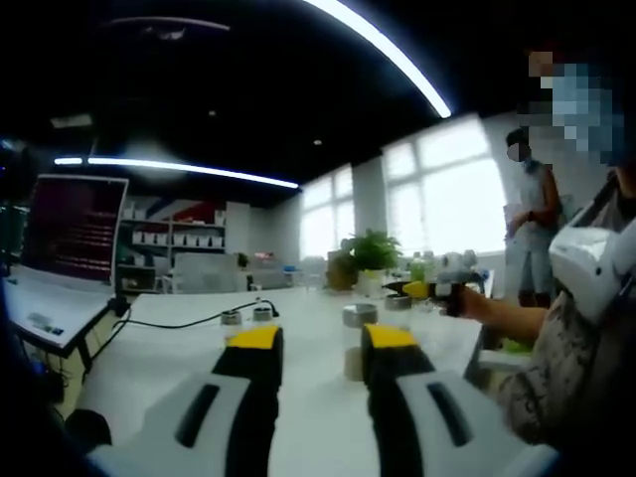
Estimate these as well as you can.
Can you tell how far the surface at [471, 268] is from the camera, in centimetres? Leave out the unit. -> 35.9
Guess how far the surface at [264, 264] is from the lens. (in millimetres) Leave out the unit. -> 2479
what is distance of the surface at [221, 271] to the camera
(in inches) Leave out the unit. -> 57.6
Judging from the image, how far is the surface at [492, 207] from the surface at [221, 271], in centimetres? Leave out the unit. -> 283.3
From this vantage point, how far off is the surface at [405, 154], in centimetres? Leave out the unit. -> 273.2
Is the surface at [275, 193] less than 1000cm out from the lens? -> Yep
